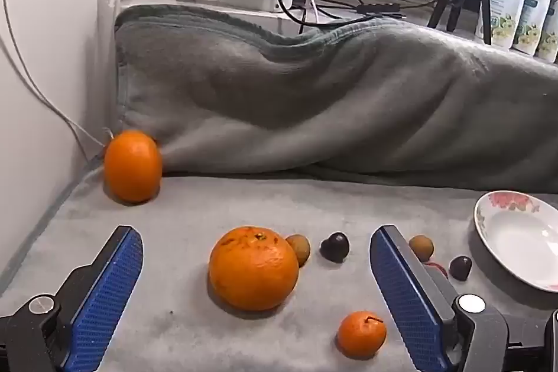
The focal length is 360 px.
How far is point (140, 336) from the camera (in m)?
0.23
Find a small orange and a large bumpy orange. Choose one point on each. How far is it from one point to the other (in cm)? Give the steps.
Small orange: at (130, 161), depth ≈ 35.3 cm
Large bumpy orange: at (252, 268), depth ≈ 25.6 cm
Offset across the image ≈ 14.3 cm
Depth offset = 35.3 − 25.6 = 9.7 cm
Distance = √(offset across the image² + depth offset²) = √(14.3² + 9.7²) = 17.3 cm
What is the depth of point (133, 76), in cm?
41.7
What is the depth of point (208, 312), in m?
0.26
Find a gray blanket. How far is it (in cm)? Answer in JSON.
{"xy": [403, 102], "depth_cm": 39.6}
